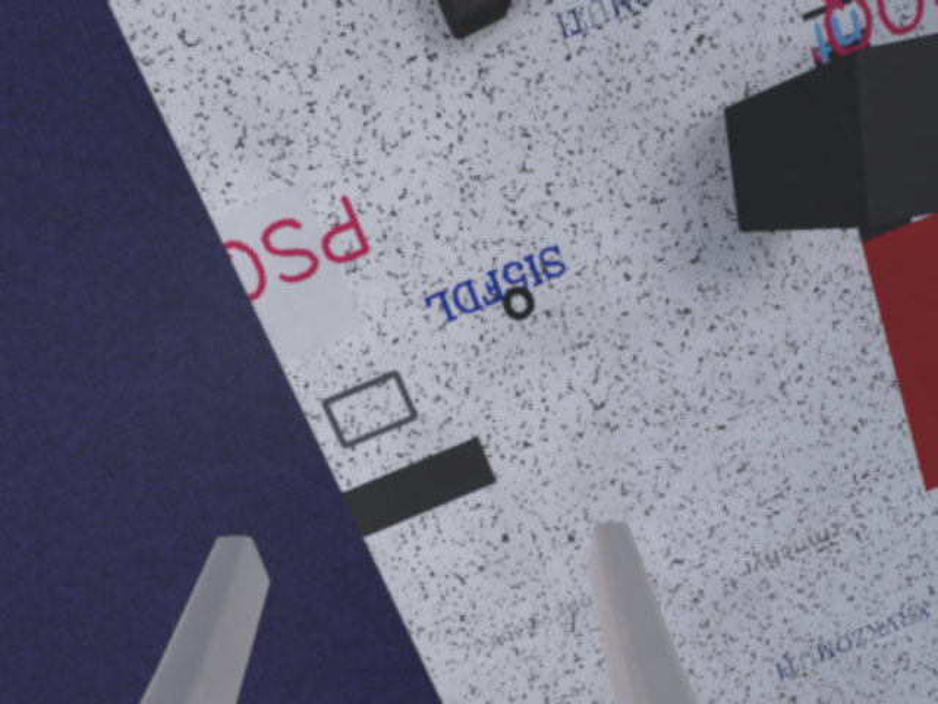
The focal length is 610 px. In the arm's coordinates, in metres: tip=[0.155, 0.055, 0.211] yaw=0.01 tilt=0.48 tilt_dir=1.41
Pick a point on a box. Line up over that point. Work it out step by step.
Box: at (840, 143)
Where the gripper would land: (418, 352)
Error right in the image ~ 0.165 m
Error up in the image ~ 0.087 m
Image right, in the arm's axes = (cos(yaw), sin(yaw)) = (cos(0.01), sin(0.01)) = (1.000, 0.010)
Image up, in the arm's axes = (-sin(yaw), cos(yaw)) = (-0.010, 1.000)
Move = error right * image right + error up * image up = 0.165 * (1.000, 0.010) + 0.087 * (-0.010, 1.000) = (0.164, 0.089) m
New position = tip + move = (0.155, 0.055) + (0.164, 0.089) = (0.319, 0.144) m
Length of the move = sqrt(0.164**2 + 0.089**2) = 0.187 m
Lined up before the move (within 0.02 m)? 0.187 >= 0.02, so no
